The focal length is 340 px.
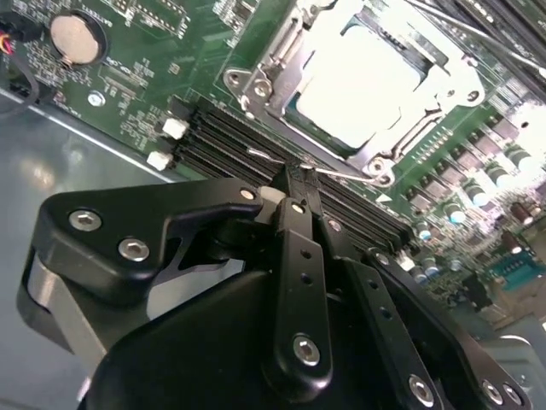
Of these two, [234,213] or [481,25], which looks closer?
[234,213]

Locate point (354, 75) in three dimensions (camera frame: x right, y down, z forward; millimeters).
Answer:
(35, -54, 144)

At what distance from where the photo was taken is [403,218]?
0.645 feet

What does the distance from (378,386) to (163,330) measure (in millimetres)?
43

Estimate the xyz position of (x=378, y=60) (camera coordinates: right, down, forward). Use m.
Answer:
(0.044, -0.059, 0.139)

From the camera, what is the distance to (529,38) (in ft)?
0.448

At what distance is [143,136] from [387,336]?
0.152 meters

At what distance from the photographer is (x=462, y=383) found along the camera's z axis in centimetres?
7.9

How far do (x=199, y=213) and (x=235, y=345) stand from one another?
0.129 ft

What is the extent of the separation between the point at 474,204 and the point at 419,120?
67 millimetres

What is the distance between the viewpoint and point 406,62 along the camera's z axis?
0.456 ft

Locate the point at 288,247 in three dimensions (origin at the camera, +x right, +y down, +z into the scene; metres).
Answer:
(0.005, 0.012, 0.091)

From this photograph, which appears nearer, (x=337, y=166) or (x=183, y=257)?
(x=183, y=257)

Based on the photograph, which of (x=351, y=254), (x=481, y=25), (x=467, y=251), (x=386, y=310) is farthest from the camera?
(x=467, y=251)

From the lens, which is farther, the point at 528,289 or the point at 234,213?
the point at 528,289

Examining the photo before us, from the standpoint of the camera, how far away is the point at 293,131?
165 millimetres

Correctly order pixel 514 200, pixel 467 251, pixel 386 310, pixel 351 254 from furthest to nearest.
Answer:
1. pixel 467 251
2. pixel 514 200
3. pixel 351 254
4. pixel 386 310

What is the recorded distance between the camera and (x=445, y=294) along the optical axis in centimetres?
23.4

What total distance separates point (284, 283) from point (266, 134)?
0.108 m

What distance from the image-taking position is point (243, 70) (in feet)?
0.500

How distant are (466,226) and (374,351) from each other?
157 mm

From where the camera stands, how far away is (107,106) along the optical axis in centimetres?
16.7

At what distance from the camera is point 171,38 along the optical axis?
14.7cm
